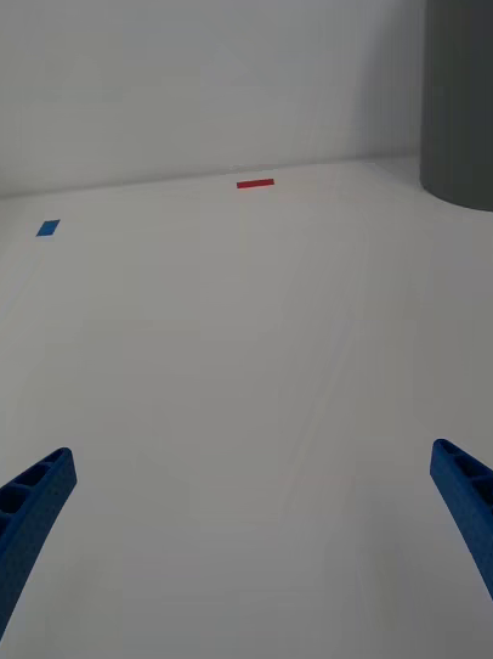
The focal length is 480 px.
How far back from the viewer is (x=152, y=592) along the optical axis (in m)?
0.208

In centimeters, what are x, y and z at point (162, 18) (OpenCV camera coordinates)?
(-8.9, -32.6, 49.4)

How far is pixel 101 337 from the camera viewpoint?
37.7cm

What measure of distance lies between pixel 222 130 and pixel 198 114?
0.110 feet

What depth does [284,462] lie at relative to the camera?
0.263 m

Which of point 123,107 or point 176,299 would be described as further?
point 123,107

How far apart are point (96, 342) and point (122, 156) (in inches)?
12.26

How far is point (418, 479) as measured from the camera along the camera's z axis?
24.5 cm

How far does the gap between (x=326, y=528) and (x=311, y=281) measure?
22.6cm

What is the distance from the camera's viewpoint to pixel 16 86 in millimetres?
532

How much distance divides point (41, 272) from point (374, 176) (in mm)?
383

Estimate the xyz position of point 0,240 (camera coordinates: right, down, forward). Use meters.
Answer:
(-0.269, -0.098, 0.524)

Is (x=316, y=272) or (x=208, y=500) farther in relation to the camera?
(x=316, y=272)

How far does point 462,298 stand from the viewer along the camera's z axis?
0.366m

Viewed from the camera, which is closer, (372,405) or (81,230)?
(372,405)

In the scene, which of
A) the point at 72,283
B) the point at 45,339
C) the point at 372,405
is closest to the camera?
the point at 372,405

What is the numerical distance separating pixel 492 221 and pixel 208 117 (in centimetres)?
33.7

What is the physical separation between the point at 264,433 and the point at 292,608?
0.102 m

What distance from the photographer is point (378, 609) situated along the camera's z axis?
192 mm

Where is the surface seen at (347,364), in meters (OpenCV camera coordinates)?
(0.069, 0.024, 0.325)

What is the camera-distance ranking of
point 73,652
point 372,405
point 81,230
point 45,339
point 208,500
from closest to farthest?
point 73,652, point 208,500, point 372,405, point 45,339, point 81,230

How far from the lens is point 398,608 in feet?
0.629

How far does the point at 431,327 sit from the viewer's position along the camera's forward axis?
0.345 m
